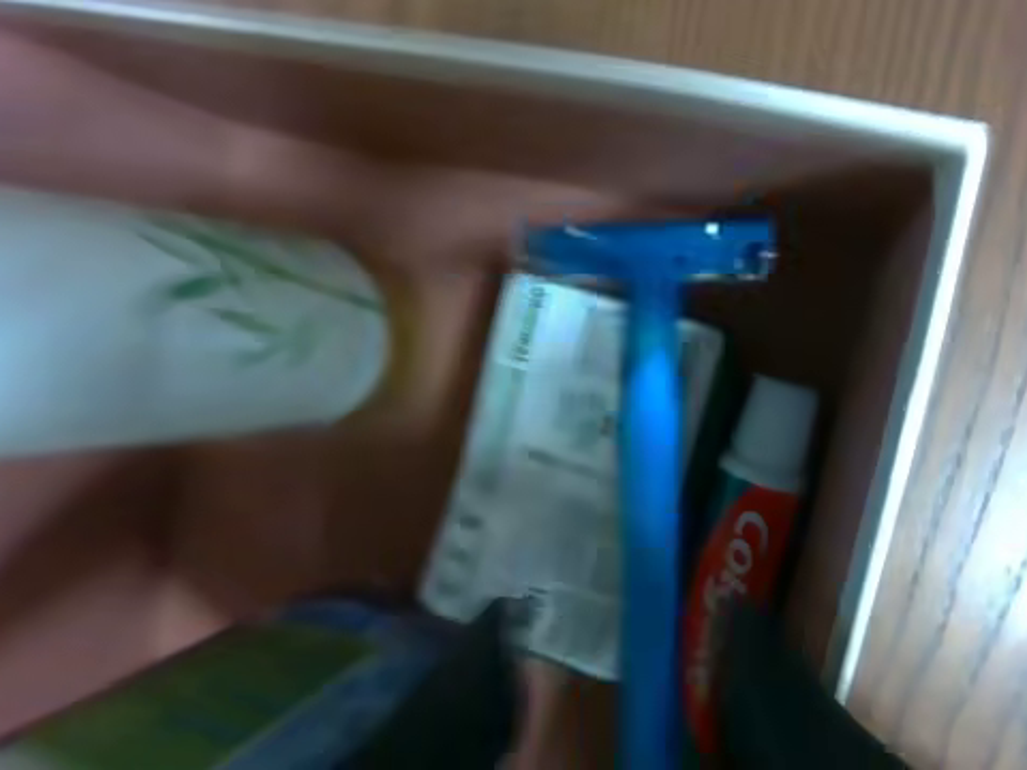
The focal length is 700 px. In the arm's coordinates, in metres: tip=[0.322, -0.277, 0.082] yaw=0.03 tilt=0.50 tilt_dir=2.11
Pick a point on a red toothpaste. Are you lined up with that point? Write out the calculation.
Red toothpaste: at (747, 565)
Spot straight below the gripper: (688, 509)
Gap right in the image: about 0.017 m
Gap up in the image: about -0.004 m
Image right, in the arm's axes = (cos(yaw), sin(yaw)) = (cos(0.03), sin(0.03)) = (1.000, 0.030)
Image up, in the arm's axes = (-sin(yaw), cos(yaw)) = (-0.030, 1.000)
Move = gap right * image right + gap up * image up = 0.017 * (1.000, 0.030) + (-0.004) * (-0.030, 1.000) = (0.017, -0.003) m
Goal = tip + move = (0.322, -0.277) + (0.017, -0.003) = (0.339, -0.280) m
Distance to move = sqrt(0.017^2 + (-0.003)^2) = 0.017 m
Lined up (within 0.02 m)? 0.017 < 0.02, so yes
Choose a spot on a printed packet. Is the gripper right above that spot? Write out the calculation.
Printed packet: at (544, 482)
Spot straight below the gripper: (688, 509)
Gap right in the image: about -0.029 m
Gap up in the image: about 0.011 m
Image right, in the arm's axes = (cos(yaw), sin(yaw)) = (cos(0.03), sin(0.03)) = (1.000, 0.030)
Image up, in the arm's axes = (-sin(yaw), cos(yaw)) = (-0.030, 1.000)
Move = gap right * image right + gap up * image up = -0.029 * (1.000, 0.030) + 0.011 * (-0.030, 1.000) = (-0.029, 0.010) m
Goal = tip + move = (0.322, -0.277) + (-0.029, 0.010) = (0.293, -0.267) m
Distance to move = sqrt((-0.029)^2 + 0.010^2) = 0.031 m
Lined up (within 0.02 m)? 0.031 >= 0.02, so no
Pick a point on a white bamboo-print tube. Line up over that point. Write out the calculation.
White bamboo-print tube: at (129, 321)
Spot straight below the gripper: (688, 509)
Gap right in the image: about -0.083 m
Gap up in the image: about 0.045 m
Image right, in the arm's axes = (cos(yaw), sin(yaw)) = (cos(0.03), sin(0.03)) = (1.000, 0.030)
Image up, in the arm's axes = (-sin(yaw), cos(yaw)) = (-0.030, 1.000)
Move = gap right * image right + gap up * image up = -0.083 * (1.000, 0.030) + 0.045 * (-0.030, 1.000) = (-0.084, 0.043) m
Goal = tip + move = (0.322, -0.277) + (-0.084, 0.043) = (0.238, -0.234) m
Distance to move = sqrt((-0.084)^2 + 0.043^2) = 0.094 m
Lined up already (within 0.02 m)? 0.094 >= 0.02, so no
